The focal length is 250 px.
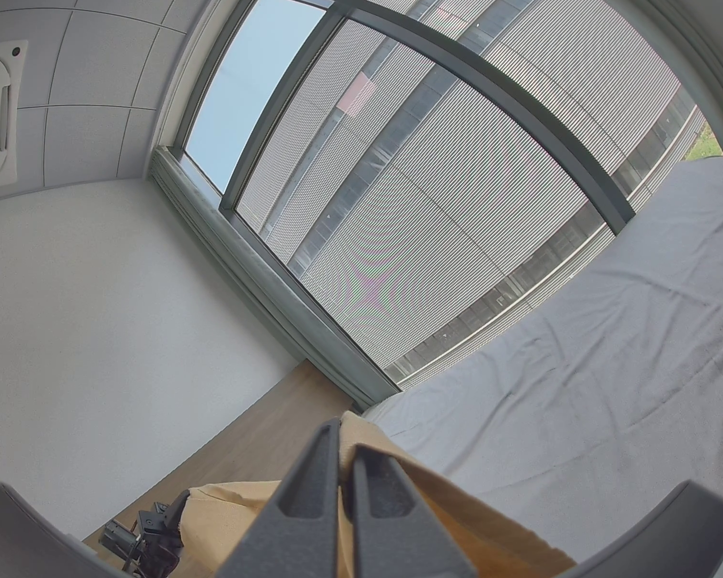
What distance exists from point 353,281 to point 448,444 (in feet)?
3.027

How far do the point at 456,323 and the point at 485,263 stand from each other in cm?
31.7

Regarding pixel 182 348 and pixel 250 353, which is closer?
pixel 182 348

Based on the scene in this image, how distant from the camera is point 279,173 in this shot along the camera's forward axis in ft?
4.498

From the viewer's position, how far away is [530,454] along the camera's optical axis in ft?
1.310

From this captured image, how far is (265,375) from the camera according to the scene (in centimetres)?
128.0

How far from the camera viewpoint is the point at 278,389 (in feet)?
3.949

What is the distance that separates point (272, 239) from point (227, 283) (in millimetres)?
431

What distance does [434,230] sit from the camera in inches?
43.45

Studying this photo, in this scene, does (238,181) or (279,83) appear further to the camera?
(238,181)

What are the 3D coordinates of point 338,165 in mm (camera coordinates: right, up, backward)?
(-113, 639, -1204)

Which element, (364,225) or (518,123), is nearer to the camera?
(518,123)

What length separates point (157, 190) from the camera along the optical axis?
64.16 inches

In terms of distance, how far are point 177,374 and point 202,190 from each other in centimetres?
123.9

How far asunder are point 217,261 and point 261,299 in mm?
468

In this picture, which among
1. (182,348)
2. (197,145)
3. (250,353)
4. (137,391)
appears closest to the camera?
(137,391)

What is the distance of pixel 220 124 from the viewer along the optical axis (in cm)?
146.5

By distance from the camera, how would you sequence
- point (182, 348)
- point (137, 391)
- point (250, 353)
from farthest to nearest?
1. point (250, 353)
2. point (182, 348)
3. point (137, 391)

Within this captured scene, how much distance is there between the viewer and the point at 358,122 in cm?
109.8

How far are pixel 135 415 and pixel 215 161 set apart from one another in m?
1.747

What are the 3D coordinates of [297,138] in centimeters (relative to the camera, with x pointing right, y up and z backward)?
(-35.3, 86.0, -125.5)

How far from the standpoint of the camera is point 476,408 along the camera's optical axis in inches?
26.98

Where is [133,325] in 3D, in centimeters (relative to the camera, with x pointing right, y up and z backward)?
(-114.8, -18.5, -95.1)
